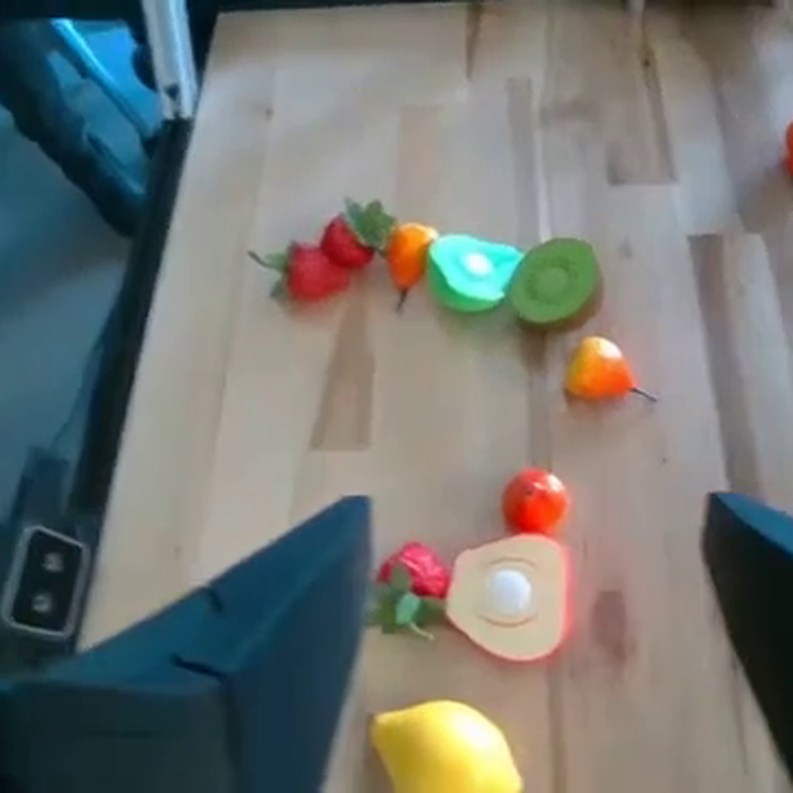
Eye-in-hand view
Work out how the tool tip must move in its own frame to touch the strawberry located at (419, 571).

0.039 m left, 0.125 m down and 0.169 m forward

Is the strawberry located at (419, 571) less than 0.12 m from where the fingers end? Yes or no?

no

